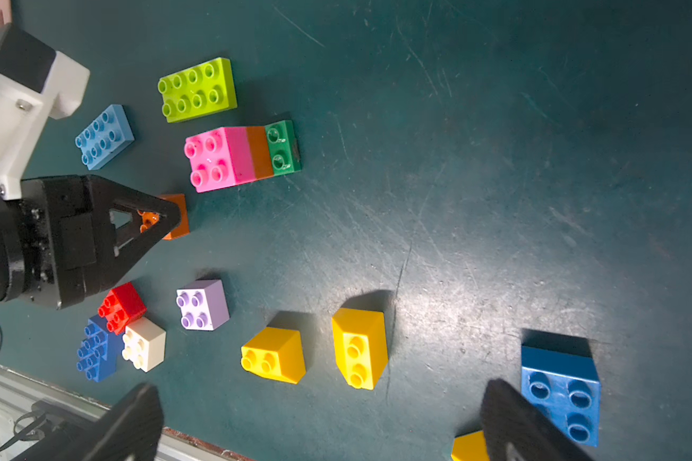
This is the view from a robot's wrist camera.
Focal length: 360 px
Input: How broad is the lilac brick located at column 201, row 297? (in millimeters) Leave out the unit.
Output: 36
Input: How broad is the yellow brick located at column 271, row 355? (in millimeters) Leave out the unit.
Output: 44
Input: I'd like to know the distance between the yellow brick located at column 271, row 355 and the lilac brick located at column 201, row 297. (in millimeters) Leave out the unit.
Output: 75
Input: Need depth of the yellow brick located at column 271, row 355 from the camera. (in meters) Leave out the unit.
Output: 0.240
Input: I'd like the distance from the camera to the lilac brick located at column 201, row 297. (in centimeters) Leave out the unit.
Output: 27.6
